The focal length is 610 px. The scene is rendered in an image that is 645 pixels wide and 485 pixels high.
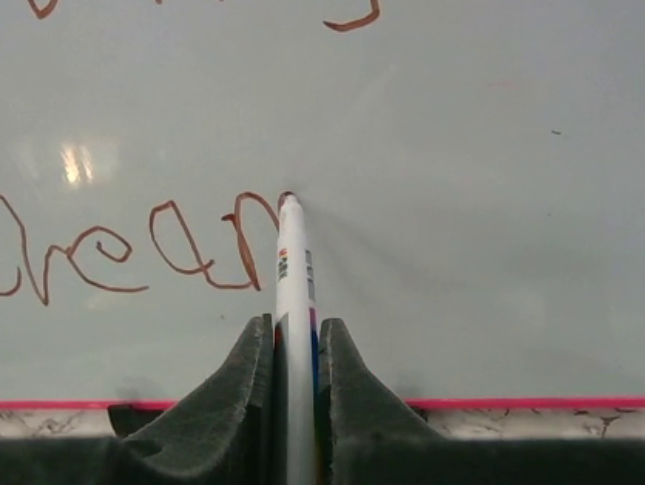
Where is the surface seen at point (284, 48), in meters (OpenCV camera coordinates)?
(-0.011, -0.058, 0.184)

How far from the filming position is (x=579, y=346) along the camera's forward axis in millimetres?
229

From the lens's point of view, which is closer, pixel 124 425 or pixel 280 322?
pixel 280 322

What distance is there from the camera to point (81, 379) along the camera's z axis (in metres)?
0.30

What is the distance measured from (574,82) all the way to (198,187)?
12.9 centimetres

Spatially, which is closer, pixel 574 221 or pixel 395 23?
pixel 395 23

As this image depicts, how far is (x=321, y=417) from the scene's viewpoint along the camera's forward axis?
0.09 m

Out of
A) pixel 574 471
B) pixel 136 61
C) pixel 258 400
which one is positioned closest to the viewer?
pixel 574 471

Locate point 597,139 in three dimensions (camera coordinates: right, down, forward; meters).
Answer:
(0.083, -0.031, 0.181)

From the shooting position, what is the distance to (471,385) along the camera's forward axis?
253 millimetres

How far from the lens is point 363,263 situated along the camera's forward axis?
22.6cm

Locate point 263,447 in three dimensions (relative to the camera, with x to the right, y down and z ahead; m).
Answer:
(-0.009, 0.031, 0.090)

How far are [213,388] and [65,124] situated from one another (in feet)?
0.50

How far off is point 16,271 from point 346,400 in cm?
22.2

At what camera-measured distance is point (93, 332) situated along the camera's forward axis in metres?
0.28

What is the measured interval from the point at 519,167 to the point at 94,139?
14.7 centimetres

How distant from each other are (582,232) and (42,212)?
204 millimetres

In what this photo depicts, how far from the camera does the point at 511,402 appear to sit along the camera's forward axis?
255 millimetres

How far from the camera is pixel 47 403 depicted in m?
0.32

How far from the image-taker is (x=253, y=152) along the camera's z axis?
20.8 cm

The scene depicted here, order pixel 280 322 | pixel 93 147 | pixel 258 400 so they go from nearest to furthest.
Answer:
1. pixel 258 400
2. pixel 280 322
3. pixel 93 147

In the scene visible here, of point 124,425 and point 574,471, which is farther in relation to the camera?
point 124,425

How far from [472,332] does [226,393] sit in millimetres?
157
